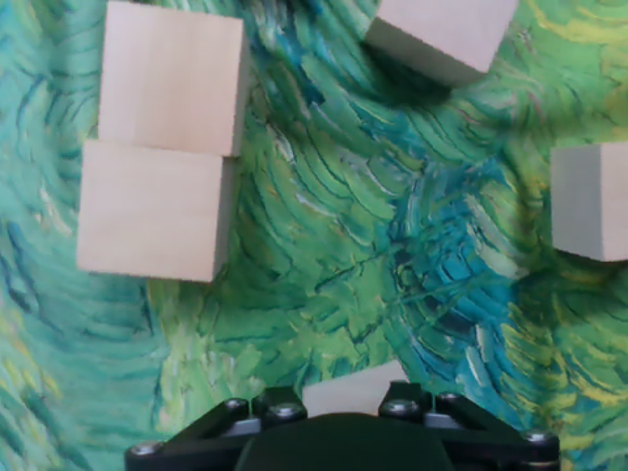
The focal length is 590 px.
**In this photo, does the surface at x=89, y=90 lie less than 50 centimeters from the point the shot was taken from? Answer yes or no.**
Yes

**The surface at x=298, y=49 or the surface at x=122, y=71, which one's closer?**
The surface at x=122, y=71

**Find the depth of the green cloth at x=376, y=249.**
24.7 centimeters

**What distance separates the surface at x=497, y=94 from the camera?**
23.7 centimeters

